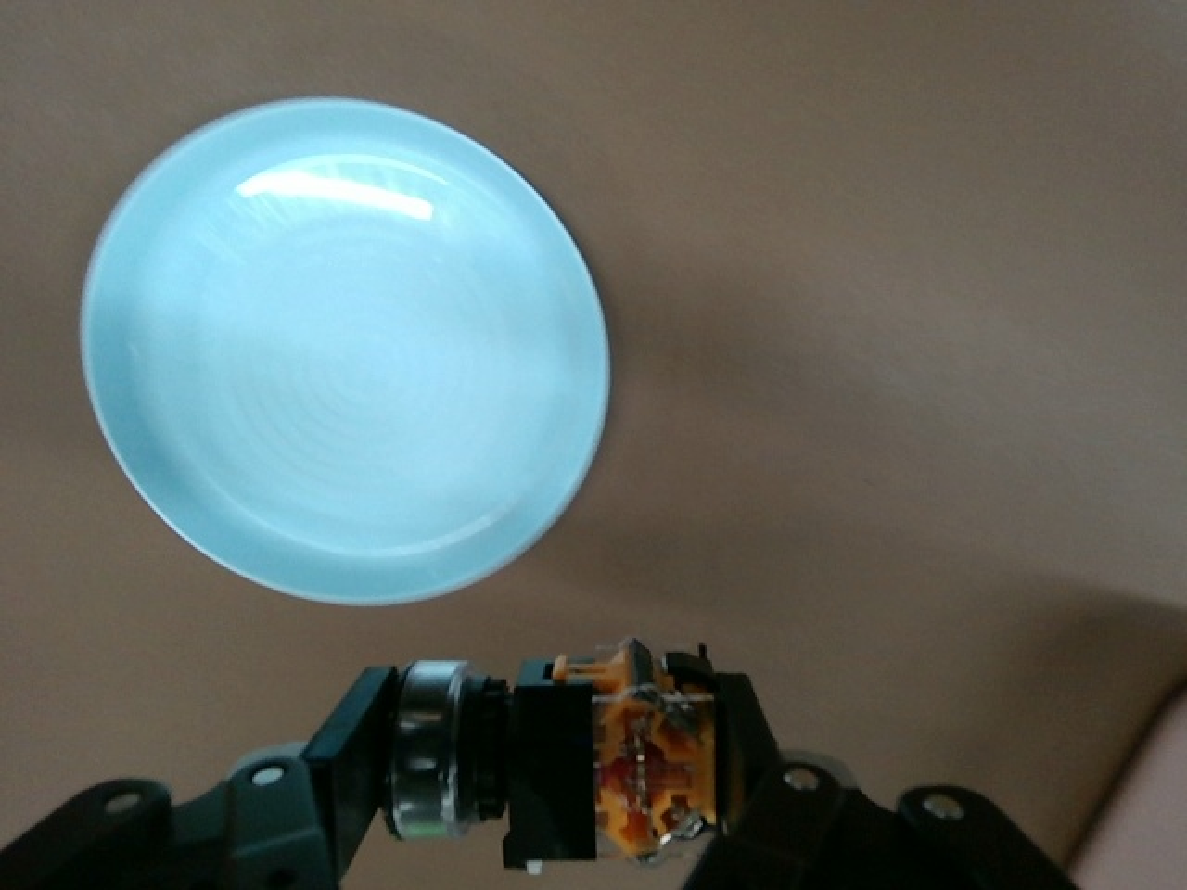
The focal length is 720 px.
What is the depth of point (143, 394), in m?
0.262
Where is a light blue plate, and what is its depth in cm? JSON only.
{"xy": [347, 356], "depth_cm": 27.2}
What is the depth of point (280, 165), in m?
0.249
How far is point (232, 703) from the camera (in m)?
0.313
